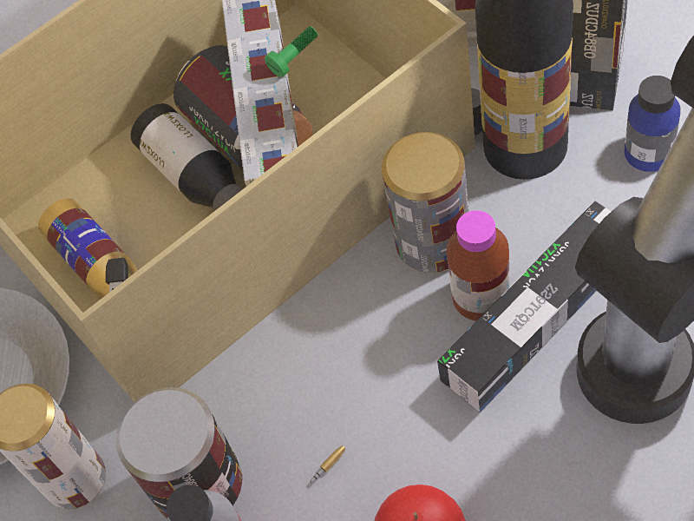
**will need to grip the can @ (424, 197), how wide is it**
6.4 cm

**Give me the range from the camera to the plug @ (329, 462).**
98.3 cm

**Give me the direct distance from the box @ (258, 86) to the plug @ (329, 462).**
32.0 cm

